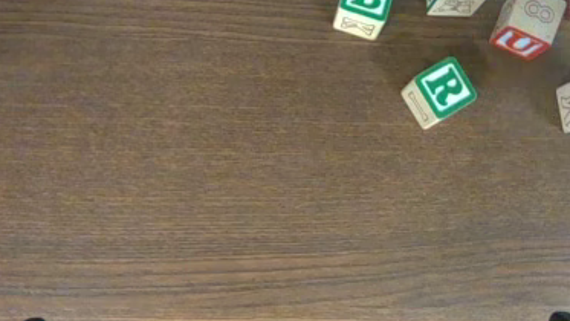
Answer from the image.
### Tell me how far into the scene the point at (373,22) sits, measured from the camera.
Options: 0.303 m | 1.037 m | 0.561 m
0.303 m

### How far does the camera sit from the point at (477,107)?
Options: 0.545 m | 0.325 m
0.325 m

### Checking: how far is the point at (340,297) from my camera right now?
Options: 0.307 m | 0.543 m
0.307 m

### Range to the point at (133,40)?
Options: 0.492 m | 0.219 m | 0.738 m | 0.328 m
0.328 m

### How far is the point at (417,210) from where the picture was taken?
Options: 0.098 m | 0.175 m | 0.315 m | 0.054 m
0.315 m

